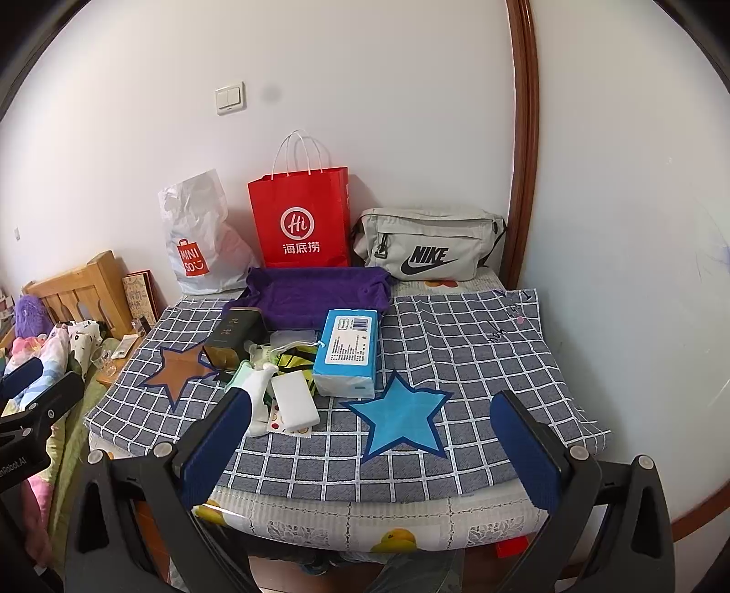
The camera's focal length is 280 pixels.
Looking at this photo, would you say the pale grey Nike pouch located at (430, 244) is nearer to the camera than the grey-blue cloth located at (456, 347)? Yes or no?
no
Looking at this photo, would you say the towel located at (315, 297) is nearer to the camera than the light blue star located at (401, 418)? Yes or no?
no
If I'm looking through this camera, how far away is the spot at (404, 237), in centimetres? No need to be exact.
about 66 cm
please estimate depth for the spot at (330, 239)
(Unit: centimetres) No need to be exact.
about 67 cm
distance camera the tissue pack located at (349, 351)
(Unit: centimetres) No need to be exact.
about 43 cm
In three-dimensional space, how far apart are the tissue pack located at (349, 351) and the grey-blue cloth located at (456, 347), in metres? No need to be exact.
about 0.20 m
